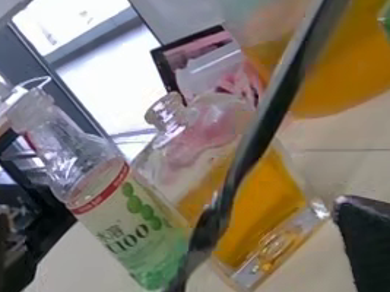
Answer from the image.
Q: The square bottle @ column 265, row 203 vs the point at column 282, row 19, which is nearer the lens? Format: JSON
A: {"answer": "square bottle @ column 265, row 203"}
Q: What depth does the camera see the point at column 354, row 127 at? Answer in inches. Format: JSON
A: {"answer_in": 20.4}
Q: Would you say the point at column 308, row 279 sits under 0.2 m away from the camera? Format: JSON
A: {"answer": false}
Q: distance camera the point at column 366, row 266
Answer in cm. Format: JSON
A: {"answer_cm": 9.7}
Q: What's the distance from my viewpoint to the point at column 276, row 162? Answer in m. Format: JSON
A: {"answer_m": 0.408}
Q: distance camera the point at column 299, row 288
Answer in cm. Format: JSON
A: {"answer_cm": 39.0}
